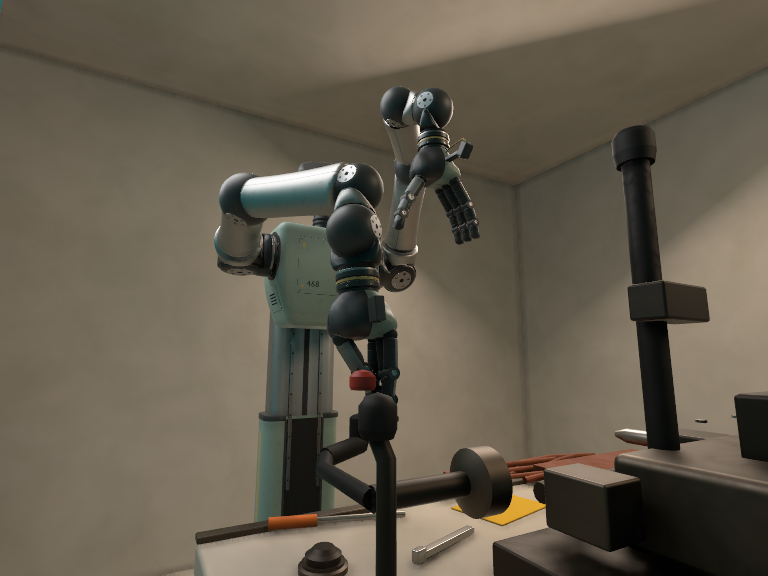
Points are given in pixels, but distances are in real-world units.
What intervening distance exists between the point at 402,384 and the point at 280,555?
2.38 m

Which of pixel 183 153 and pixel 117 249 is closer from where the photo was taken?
pixel 117 249

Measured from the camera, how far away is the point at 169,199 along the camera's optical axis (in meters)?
2.48

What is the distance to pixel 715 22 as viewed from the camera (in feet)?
6.64

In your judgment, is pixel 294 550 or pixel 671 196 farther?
pixel 671 196

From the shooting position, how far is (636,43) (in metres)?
2.16

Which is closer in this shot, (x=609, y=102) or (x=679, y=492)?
(x=679, y=492)

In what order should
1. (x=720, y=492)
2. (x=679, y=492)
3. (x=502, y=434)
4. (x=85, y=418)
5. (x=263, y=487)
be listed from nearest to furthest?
(x=720, y=492), (x=679, y=492), (x=263, y=487), (x=85, y=418), (x=502, y=434)

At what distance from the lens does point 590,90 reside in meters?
2.54

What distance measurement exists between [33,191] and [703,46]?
3493 mm

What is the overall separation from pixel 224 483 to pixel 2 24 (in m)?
2.57

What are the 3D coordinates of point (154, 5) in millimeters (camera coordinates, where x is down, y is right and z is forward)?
(-1283, -1042, 1940)

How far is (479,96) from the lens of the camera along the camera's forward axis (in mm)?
2599

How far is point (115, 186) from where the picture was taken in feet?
7.73

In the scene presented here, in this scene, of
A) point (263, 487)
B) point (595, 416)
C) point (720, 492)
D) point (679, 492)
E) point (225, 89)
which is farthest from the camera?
point (595, 416)

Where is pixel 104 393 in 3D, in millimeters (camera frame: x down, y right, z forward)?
(542, -1437, 2196)

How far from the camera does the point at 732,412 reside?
2334 mm

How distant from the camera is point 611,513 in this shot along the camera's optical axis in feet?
1.77

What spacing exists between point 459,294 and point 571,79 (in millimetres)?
1650

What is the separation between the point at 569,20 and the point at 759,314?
1.81 metres

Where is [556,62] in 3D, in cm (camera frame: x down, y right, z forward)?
(-121.4, 92.9, 230.0)

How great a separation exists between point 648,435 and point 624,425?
2556 mm

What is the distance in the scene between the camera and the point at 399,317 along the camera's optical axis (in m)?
3.12
